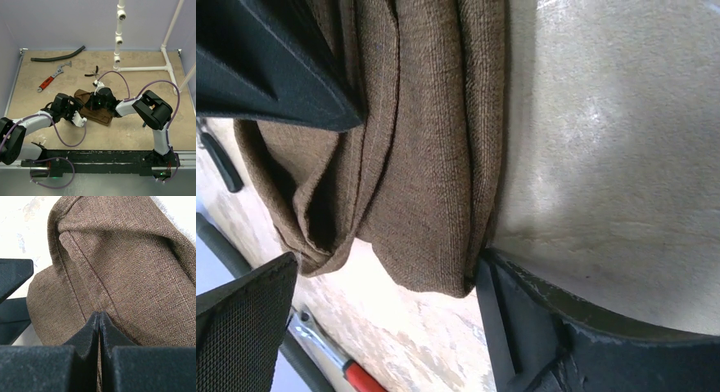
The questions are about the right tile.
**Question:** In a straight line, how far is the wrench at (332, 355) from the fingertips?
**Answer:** 0.277 meters.

